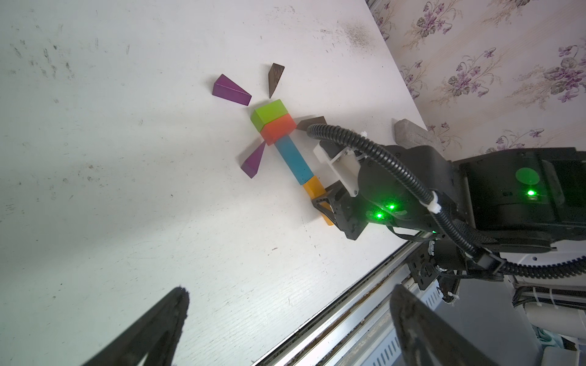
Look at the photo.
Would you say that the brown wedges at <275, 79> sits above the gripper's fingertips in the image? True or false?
True.
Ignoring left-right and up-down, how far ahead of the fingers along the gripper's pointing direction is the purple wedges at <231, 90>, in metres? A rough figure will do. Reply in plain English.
Along where the gripper points, the separation between its tips and the purple wedges at <231, 90> is 0.31 m.
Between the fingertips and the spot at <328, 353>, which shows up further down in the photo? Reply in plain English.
The spot at <328, 353> is further down in the photo.
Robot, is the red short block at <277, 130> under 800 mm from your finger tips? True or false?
True
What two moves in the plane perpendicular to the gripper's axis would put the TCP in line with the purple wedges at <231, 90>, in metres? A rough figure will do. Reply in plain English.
The sideways and vertical offset from the gripper's axis to the purple wedges at <231, 90> is 0.10 m to the left and 0.06 m up.
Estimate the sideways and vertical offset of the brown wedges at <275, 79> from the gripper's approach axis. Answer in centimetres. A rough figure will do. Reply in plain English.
The in-plane displacement from the gripper axis to the brown wedges at <275, 79> amounts to 3 cm to the left and 7 cm up.
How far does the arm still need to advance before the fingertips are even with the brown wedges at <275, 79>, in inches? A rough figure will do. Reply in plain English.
Counting only the direction the gripper points, the brown wedges at <275, 79> is ahead of the jaw tips by 15 in.
